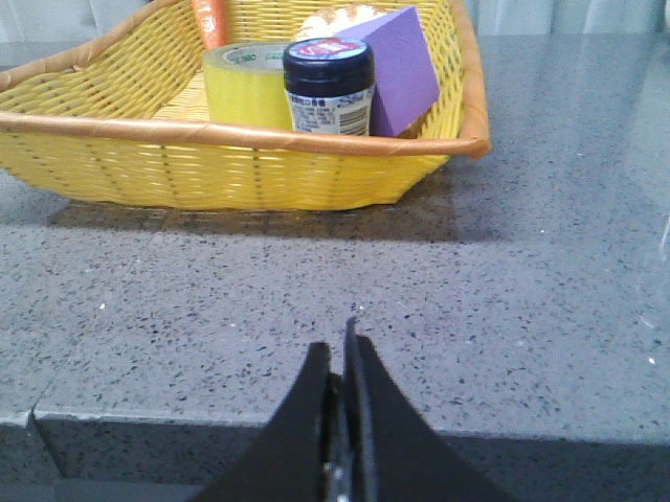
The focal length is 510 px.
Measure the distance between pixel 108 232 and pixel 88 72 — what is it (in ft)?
0.56

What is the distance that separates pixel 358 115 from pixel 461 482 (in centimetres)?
22.9

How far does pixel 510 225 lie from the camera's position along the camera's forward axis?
282 mm

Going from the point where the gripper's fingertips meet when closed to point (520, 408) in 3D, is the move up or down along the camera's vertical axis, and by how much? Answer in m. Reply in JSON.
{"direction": "down", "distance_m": 0.027}

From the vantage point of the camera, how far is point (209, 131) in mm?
238

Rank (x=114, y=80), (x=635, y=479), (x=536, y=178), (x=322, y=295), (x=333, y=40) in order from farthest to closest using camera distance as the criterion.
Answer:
(x=114, y=80)
(x=536, y=178)
(x=333, y=40)
(x=322, y=295)
(x=635, y=479)

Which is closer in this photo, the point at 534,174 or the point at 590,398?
the point at 590,398

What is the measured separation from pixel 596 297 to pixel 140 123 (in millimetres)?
221

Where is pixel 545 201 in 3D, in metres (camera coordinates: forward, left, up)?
(0.304, -0.125, 0.022)

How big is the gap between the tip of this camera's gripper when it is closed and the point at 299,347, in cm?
9.3

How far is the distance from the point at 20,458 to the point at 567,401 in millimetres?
199

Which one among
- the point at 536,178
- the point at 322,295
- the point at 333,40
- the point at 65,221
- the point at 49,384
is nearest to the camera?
the point at 49,384

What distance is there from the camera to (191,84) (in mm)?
488

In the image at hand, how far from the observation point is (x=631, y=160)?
1.137 ft

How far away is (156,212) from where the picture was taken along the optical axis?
304 millimetres

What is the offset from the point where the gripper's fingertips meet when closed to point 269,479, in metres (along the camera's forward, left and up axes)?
(-0.050, 0.011, 0.001)

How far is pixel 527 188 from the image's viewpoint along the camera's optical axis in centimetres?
31.7

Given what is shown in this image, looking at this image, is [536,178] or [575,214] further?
[536,178]

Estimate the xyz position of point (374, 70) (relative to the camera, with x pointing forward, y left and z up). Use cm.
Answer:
(27.2, -2.2, 8.9)

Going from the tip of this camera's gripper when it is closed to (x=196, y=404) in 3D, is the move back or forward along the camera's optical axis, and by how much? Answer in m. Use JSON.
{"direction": "forward", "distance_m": 0.069}

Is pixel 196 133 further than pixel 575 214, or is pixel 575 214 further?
pixel 575 214

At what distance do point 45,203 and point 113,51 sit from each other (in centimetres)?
16.9

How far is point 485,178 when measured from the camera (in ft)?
1.09

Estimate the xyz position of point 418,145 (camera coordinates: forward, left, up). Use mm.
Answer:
(231, -39, 42)

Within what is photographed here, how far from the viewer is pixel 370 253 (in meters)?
0.26

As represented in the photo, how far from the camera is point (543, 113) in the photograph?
431 mm

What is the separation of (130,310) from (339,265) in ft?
0.32
